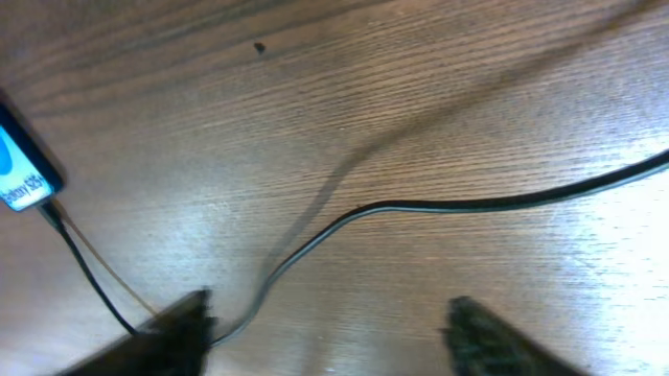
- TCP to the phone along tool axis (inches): 6
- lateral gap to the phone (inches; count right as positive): -8
